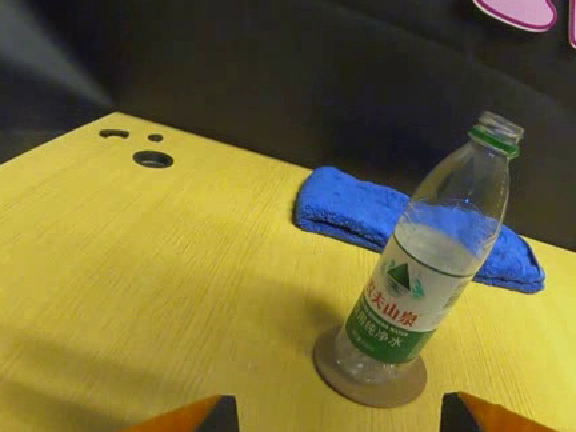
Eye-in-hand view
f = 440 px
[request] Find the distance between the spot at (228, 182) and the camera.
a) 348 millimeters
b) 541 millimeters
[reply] b)
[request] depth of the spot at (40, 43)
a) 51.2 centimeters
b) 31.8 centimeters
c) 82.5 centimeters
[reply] a)
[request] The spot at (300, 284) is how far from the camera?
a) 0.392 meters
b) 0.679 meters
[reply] a)
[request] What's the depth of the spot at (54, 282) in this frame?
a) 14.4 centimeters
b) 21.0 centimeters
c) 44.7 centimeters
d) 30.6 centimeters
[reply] d)
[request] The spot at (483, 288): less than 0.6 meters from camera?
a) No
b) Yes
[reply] b)
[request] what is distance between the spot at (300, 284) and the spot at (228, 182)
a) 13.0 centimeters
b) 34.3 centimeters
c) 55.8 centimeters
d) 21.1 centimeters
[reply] d)
